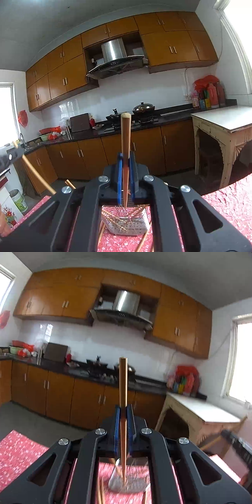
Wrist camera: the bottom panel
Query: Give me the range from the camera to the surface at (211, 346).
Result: 1.63 meters
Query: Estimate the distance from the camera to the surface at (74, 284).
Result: 1.28 meters
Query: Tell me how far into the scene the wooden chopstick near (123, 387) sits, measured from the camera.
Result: 0.10 meters
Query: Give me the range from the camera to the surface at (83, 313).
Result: 1.39 meters
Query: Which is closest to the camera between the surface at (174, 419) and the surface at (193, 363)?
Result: the surface at (174, 419)
